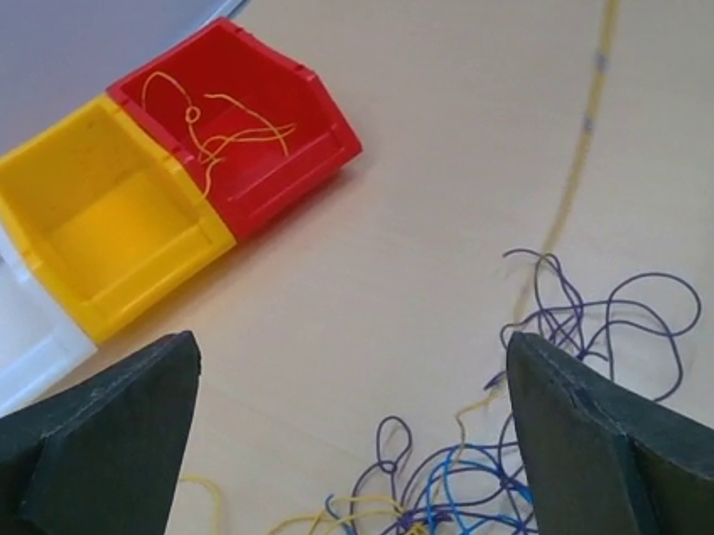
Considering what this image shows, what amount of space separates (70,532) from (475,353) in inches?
13.62

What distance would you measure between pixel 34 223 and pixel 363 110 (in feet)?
0.966

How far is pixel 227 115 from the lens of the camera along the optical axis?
61.0 centimetres

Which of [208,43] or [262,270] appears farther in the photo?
[208,43]

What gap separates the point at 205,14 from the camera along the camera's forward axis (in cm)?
71.8

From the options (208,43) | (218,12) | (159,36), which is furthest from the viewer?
(218,12)

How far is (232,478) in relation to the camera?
0.406 m

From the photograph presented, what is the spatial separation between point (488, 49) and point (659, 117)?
167 mm

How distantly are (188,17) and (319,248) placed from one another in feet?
1.159

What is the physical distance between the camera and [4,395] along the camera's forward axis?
441mm

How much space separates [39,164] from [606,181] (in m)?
0.440

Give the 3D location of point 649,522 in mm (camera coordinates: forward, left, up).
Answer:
(74, -33, -29)

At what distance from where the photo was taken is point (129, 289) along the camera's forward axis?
0.460 m

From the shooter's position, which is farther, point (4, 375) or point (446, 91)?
point (446, 91)

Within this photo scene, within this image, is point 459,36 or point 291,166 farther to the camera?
point 459,36

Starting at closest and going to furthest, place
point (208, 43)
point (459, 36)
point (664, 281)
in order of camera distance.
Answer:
point (664, 281) → point (208, 43) → point (459, 36)

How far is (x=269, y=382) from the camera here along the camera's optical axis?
1.444ft

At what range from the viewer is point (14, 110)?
22.48 inches

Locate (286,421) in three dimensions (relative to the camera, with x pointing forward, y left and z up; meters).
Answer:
(0.420, 0.045, -0.097)

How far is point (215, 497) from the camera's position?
40.1cm

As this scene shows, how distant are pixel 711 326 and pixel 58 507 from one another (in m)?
0.393

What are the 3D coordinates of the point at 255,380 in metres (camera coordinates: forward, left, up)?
(0.444, 0.067, -0.076)

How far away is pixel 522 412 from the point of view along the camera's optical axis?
0.137 meters
